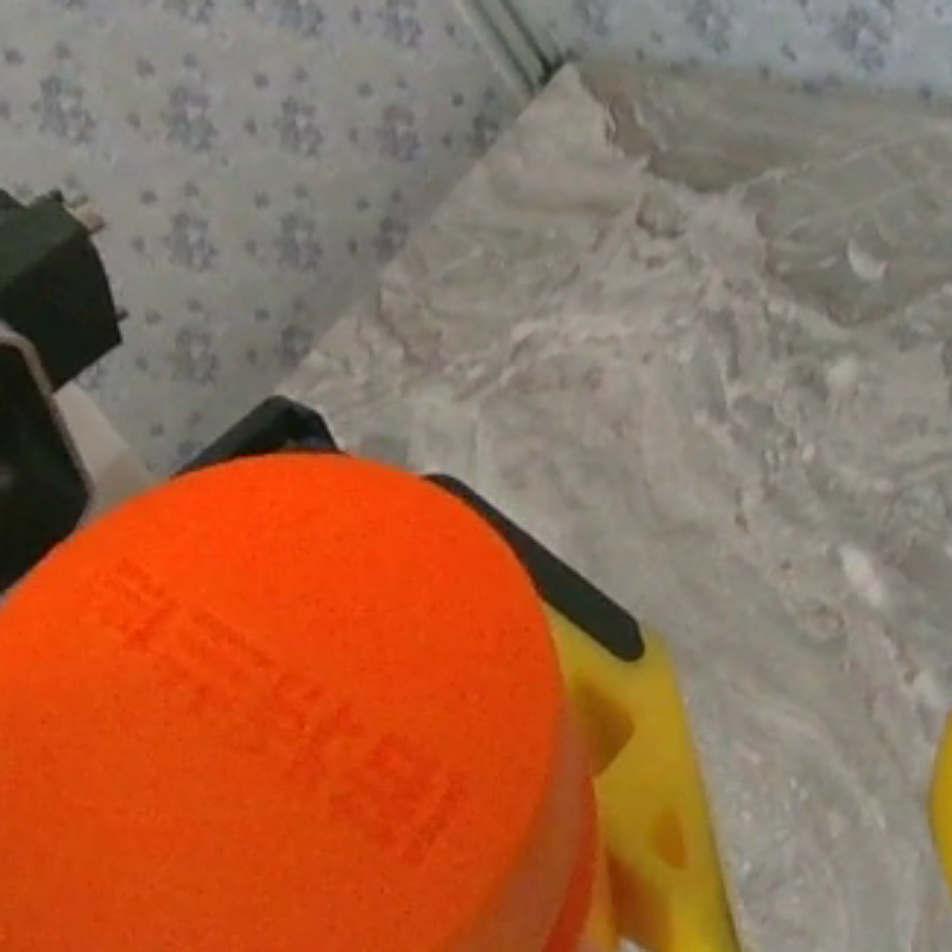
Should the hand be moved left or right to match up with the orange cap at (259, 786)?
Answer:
Left.
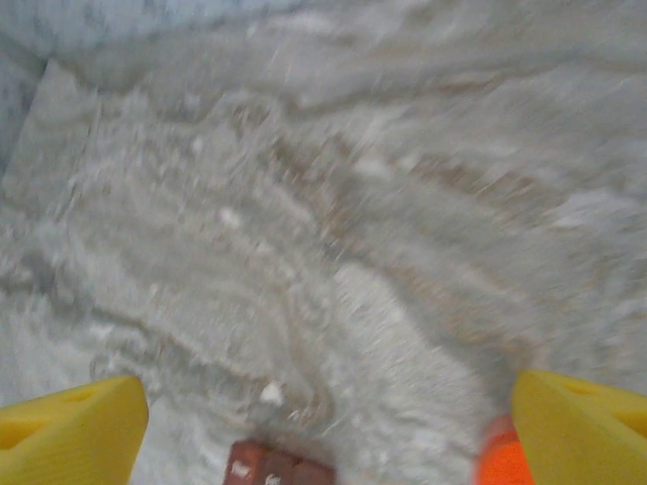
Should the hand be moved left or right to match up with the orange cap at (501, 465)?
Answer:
Right.
